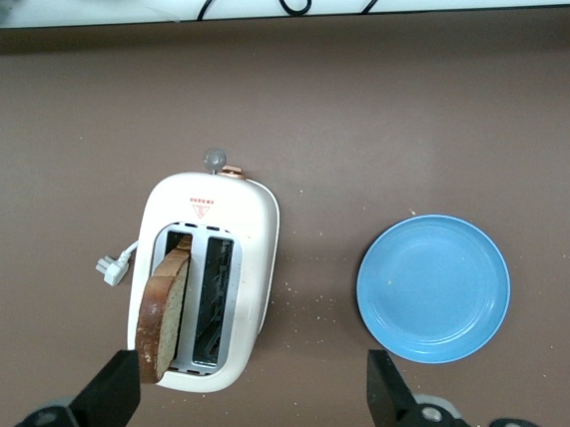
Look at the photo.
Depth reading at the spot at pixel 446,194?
approximately 20.8 in
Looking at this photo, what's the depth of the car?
I don't see the car anywhere in the frame.
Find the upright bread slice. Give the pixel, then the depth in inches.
162,312, 12.1 in
